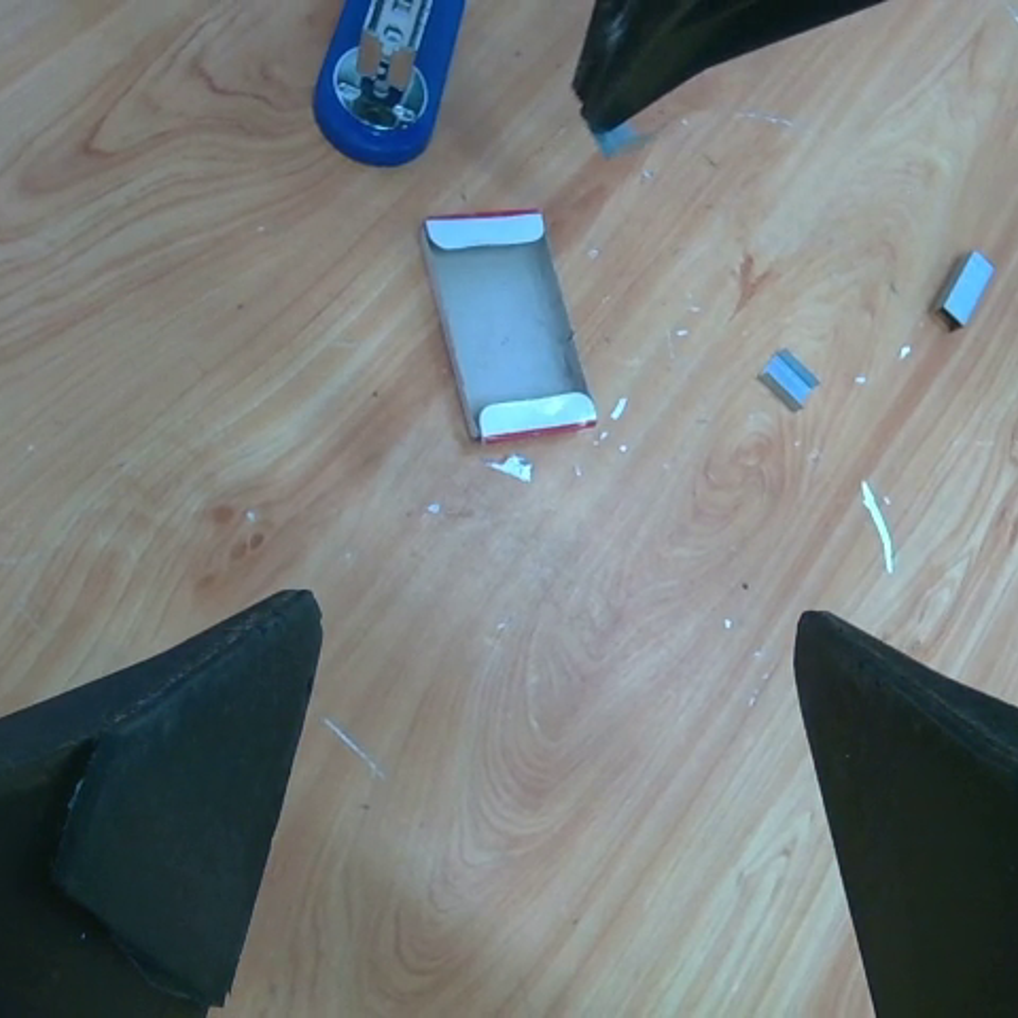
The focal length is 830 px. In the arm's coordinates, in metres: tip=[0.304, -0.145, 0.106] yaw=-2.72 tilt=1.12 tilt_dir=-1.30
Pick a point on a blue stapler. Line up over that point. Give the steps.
Blue stapler: at (384, 68)
Spot straight below the gripper: (454, 648)
Gap right in the picture ≈ -0.035 m
Gap up in the picture ≈ 0.161 m
Picture right, in the arm's axes = (cos(yaw), sin(yaw)) = (cos(-2.72), sin(-2.72)) = (-0.912, -0.409)
Picture up, in the arm's axes = (-sin(yaw), cos(yaw)) = (0.409, -0.912)
Move = gap right * picture right + gap up * picture up = -0.035 * (-0.912, -0.409) + 0.161 * (0.409, -0.912) = (0.098, -0.133) m
Goal = tip + move = (0.304, -0.145) + (0.098, -0.133) = (0.402, -0.278) m
Distance to move = sqrt(0.098^2 + (-0.133)^2) = 0.165 m
Lined up before moving (within 0.02 m)? 0.165 >= 0.02, so no
